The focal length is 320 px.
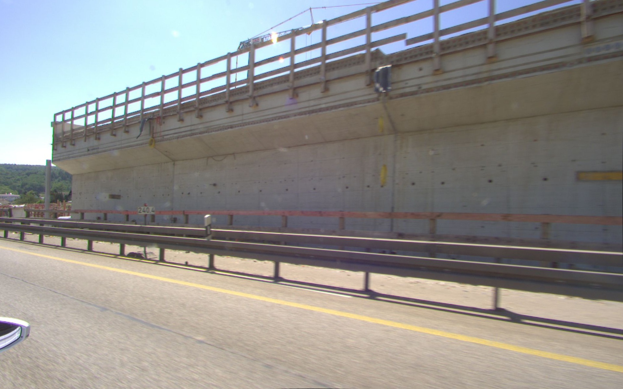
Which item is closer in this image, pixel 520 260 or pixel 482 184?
pixel 520 260

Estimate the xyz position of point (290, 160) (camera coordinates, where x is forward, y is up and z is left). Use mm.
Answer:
(11175, 1349, 745)

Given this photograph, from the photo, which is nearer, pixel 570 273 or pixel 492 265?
pixel 570 273

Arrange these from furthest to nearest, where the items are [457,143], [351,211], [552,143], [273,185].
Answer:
[273,185] > [351,211] > [457,143] > [552,143]

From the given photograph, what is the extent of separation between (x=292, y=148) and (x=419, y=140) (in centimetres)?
432

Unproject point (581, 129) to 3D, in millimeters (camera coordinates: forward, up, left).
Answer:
(7042, 1506, -5953)

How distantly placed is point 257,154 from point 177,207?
5.15 meters

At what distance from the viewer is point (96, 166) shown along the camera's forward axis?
1784 centimetres

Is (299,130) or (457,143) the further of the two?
(299,130)

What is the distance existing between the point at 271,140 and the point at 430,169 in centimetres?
540

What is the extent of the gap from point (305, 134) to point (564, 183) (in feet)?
22.6

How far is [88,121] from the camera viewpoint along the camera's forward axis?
16.5 metres

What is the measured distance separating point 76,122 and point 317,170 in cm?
1512

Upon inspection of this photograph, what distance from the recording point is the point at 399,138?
9.12m

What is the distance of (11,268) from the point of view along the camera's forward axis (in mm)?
7432

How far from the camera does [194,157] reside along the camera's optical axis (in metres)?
13.8

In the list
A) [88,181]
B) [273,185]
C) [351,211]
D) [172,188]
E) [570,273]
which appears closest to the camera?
[570,273]

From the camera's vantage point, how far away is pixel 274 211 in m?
9.58

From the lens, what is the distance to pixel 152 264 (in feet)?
26.5

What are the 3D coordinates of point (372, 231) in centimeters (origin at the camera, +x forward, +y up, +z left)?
(951, -89, -183)

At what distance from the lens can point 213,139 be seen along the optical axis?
12.0m

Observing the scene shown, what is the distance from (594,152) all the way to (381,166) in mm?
4792

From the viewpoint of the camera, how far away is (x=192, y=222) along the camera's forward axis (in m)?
13.9
